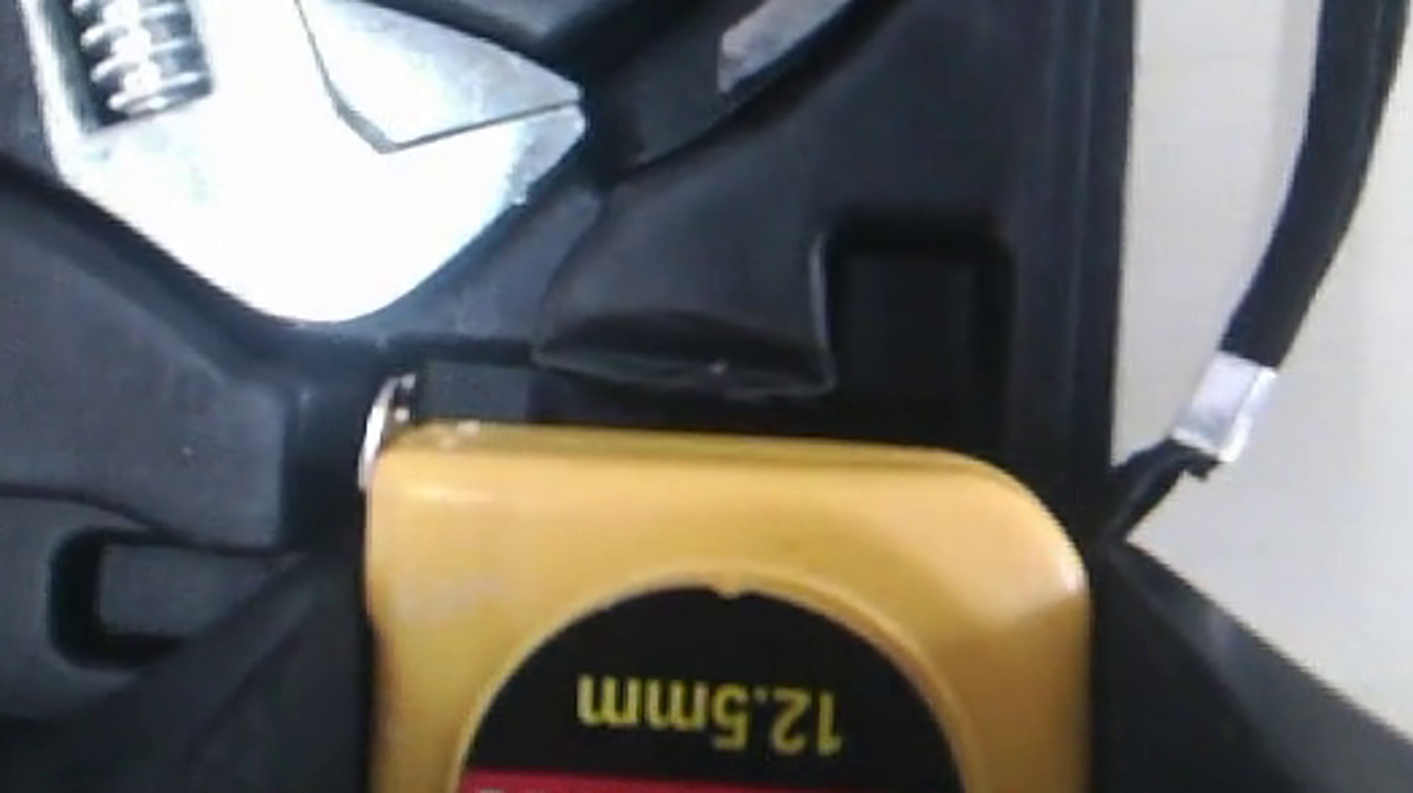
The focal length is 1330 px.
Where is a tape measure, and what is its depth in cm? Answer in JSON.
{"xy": [651, 721], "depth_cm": 8.4}
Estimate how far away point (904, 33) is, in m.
0.127
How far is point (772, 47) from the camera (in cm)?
12.6
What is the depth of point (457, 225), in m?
0.130
